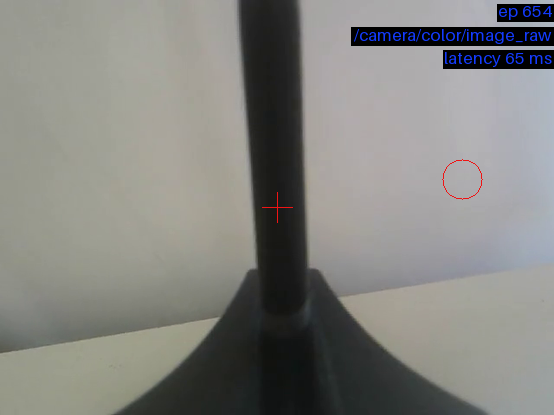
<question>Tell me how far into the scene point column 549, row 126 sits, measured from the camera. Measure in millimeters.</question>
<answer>The depth is 604 mm.</answer>
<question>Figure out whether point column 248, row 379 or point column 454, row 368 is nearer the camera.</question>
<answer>Point column 248, row 379 sits closer.</answer>
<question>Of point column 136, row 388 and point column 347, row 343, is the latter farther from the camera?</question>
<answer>no</answer>
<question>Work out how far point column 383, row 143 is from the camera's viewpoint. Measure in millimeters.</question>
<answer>Its depth is about 651 mm.</answer>
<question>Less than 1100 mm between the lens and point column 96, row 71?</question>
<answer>yes</answer>
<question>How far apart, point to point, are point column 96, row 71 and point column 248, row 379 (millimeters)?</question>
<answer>Just about 683 mm.</answer>
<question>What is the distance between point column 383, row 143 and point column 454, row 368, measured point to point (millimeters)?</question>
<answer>Close to 324 mm.</answer>
